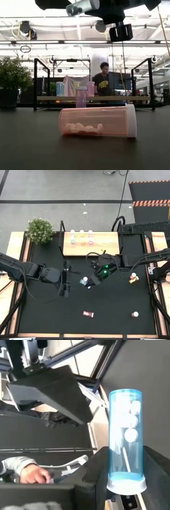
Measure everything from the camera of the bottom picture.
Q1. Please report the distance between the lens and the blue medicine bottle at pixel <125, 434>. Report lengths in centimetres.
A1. About 9.1 centimetres

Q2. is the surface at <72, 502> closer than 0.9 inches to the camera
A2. No

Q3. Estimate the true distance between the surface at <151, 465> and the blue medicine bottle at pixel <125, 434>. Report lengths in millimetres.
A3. About 24 millimetres

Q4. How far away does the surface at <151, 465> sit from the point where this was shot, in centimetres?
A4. About 7.7 centimetres

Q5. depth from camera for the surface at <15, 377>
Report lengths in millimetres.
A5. About 148 millimetres

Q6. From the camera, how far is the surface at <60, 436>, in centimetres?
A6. About 233.5 centimetres

